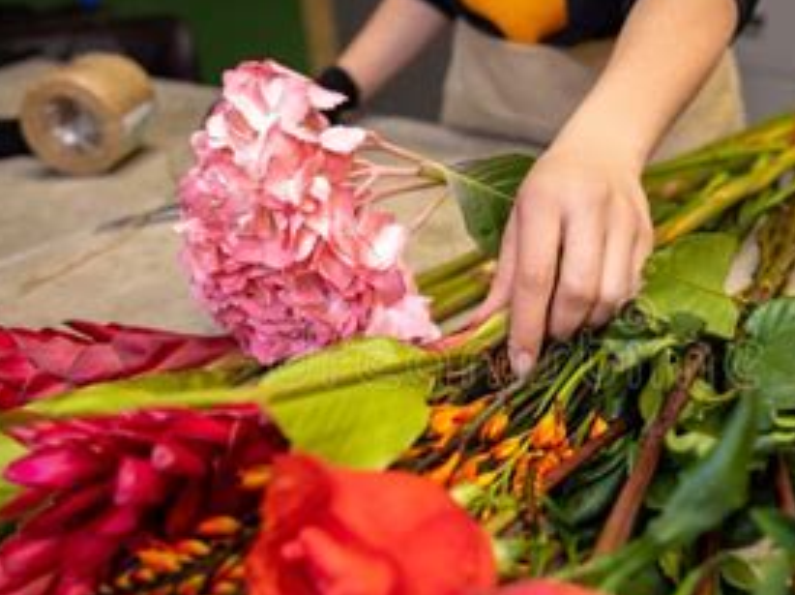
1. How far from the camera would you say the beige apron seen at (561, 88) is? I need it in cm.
That's 114 centimeters.
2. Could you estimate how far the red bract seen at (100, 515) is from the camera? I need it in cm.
Somewhere near 52 centimeters.
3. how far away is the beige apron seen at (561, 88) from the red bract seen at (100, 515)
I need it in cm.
About 75 centimeters, straight-line.
